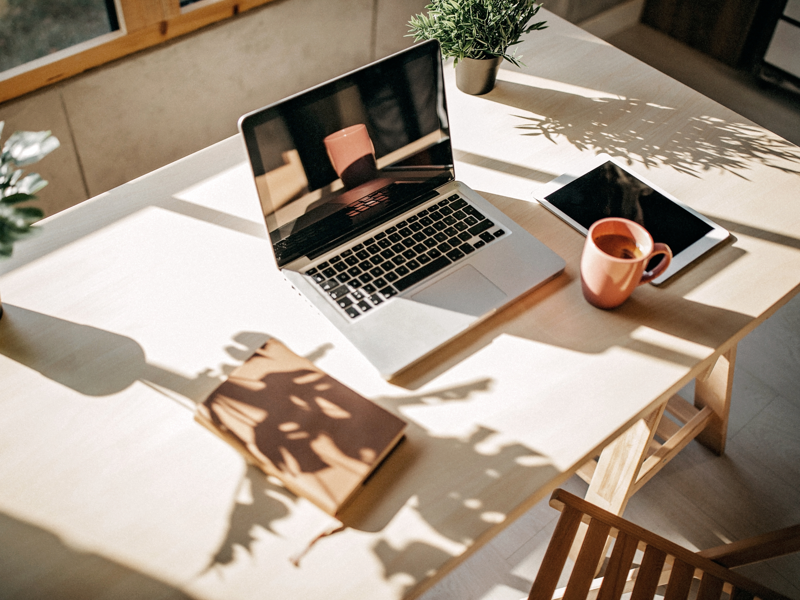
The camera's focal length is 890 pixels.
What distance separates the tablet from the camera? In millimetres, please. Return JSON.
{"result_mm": 1183}

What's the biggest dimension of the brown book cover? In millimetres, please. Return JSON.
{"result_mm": 189}

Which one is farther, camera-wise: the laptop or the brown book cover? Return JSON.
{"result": "laptop"}

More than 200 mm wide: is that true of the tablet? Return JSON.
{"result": false}

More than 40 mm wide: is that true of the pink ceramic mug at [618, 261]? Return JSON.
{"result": true}

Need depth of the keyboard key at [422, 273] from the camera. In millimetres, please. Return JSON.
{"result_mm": 1089}

